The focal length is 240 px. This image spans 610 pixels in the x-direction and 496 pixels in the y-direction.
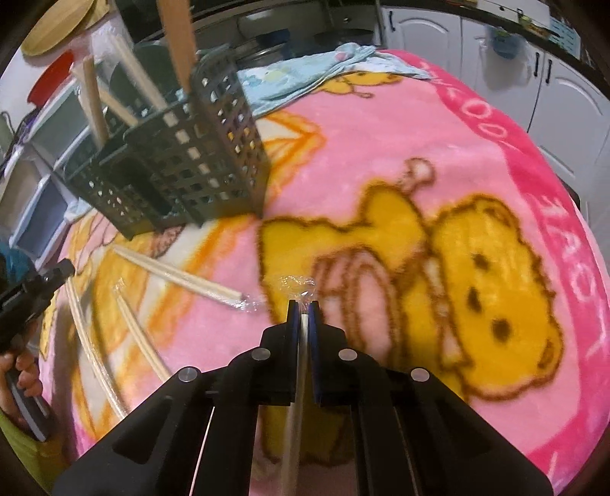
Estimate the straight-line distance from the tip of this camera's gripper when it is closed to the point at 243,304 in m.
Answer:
0.042

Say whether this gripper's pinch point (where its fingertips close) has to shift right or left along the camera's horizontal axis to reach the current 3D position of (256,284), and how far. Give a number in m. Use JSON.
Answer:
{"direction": "left", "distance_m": 0.031}

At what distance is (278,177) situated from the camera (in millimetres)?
196

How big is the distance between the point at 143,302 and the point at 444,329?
224mm

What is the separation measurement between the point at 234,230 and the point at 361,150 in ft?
0.423

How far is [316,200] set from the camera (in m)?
0.172

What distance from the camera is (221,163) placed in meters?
0.135

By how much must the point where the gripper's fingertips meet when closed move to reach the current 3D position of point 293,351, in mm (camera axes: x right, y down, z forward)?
(-5, 1, -47)

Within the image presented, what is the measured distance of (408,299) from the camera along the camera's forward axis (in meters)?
0.123

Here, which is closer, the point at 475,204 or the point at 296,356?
the point at 296,356

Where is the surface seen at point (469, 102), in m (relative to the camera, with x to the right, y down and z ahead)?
(0.217, -0.193, 0.200)

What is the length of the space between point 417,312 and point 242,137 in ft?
0.527

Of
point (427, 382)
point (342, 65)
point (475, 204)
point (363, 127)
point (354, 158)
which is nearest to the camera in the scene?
point (427, 382)

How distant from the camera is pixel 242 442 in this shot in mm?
41

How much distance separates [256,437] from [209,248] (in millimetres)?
138

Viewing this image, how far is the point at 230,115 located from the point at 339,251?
0.115 meters

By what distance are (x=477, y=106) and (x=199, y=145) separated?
318mm

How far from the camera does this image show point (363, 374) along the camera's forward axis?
0.221 feet

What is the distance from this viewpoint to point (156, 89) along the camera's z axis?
0.120m

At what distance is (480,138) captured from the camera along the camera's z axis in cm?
16.9

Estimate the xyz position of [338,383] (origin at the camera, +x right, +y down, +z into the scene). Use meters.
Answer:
(0.012, 0.043, 0.067)

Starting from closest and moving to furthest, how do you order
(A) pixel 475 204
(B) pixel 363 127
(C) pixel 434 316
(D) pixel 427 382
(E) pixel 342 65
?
(D) pixel 427 382, (C) pixel 434 316, (A) pixel 475 204, (B) pixel 363 127, (E) pixel 342 65

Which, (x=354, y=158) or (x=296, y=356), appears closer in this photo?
(x=296, y=356)

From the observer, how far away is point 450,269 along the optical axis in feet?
0.408

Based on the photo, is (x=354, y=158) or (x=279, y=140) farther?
(x=279, y=140)

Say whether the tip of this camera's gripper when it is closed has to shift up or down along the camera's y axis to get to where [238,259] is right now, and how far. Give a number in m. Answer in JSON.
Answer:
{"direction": "up", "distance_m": 0.030}

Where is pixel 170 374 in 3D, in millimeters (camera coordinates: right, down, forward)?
(-92, 86, 127)
